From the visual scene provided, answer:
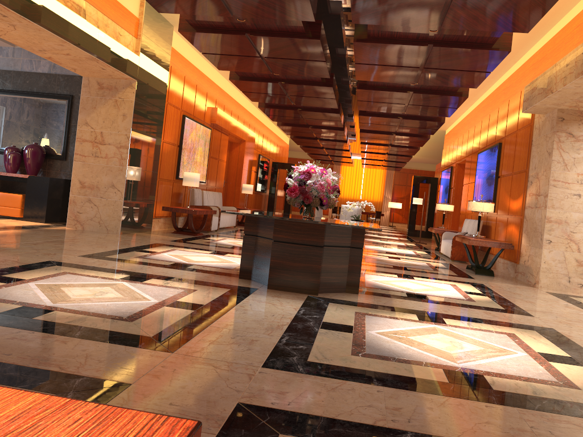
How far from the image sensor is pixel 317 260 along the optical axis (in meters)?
5.04

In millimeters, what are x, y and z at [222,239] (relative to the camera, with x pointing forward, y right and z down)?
(10014, -1373, 824)

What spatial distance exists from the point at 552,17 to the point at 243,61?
5.04m

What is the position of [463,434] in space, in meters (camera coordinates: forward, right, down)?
(2.16, 0.73, 1.01)

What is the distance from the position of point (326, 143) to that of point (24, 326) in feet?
55.6

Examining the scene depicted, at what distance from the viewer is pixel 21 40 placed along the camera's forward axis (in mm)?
7013

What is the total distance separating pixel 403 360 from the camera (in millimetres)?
3146

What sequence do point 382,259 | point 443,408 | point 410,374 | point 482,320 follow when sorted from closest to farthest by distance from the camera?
point 443,408 → point 410,374 → point 482,320 → point 382,259

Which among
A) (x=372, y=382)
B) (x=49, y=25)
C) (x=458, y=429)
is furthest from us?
(x=49, y=25)

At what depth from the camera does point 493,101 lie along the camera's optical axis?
11.7 m

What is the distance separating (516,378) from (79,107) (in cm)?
838

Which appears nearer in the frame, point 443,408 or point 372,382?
point 443,408

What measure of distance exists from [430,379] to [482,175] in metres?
9.69

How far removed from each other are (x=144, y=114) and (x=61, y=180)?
2.15 metres

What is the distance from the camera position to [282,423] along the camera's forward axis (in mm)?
2078

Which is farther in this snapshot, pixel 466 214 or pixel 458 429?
pixel 466 214

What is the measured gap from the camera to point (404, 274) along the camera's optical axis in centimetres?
756

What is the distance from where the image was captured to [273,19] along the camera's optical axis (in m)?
6.96

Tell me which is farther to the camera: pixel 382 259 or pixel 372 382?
pixel 382 259

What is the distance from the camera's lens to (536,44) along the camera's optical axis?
29.6ft

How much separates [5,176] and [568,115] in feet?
33.3

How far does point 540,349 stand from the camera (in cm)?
382

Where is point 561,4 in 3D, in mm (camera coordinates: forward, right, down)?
(7327, 3915, -2820)
